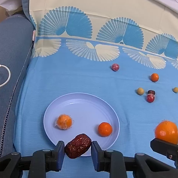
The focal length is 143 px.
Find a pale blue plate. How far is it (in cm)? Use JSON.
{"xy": [82, 104], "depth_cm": 41.5}
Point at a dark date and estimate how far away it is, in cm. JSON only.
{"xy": [151, 91], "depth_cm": 47.8}
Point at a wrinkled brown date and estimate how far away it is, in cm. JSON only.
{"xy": [77, 146], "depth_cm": 14.2}
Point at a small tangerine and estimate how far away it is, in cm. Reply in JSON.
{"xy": [105, 128], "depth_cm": 34.6}
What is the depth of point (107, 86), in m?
0.495
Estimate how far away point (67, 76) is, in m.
0.506
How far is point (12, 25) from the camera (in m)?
0.456
